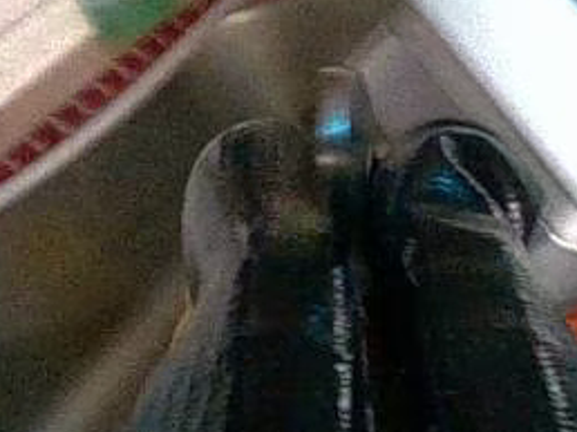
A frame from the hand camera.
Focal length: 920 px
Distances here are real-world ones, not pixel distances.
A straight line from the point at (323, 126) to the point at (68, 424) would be 448 mm long.
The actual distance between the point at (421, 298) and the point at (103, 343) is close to 489 mm.
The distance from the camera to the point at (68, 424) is 514 mm.
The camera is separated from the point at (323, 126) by 103 mm.
